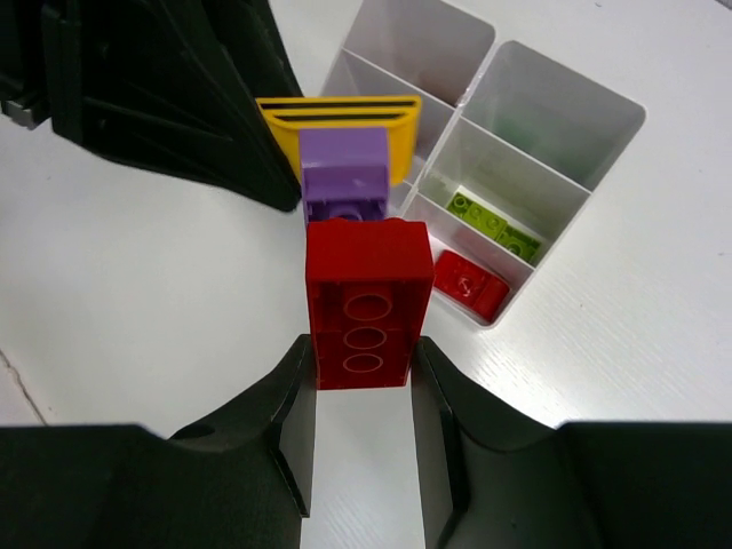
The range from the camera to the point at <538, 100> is 29.2 cm.
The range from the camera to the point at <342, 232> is 11.3 cm.
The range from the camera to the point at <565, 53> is 39.3 cm.
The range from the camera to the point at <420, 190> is 30.5 cm.
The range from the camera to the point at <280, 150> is 16.2 cm.
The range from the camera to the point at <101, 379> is 41.6 cm.
